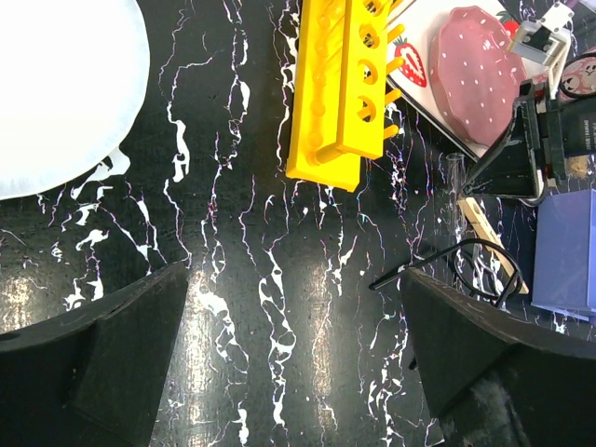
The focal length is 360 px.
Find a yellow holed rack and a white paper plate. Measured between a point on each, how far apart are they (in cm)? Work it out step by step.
Yellow holed rack: at (360, 39), depth ≈ 28.8 cm
White paper plate: at (75, 55), depth ≈ 25.0 cm
Difference in the image plane ≈ 20.7 cm
Depth difference = 28.8 - 25.0 = 3.8 cm
Straight-line distance = √(difference in the image plane² + depth difference²) = √(20.7² + 3.8²) = 21.0 cm
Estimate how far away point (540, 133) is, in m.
0.348
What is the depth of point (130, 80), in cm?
24.9
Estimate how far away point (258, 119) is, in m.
0.339
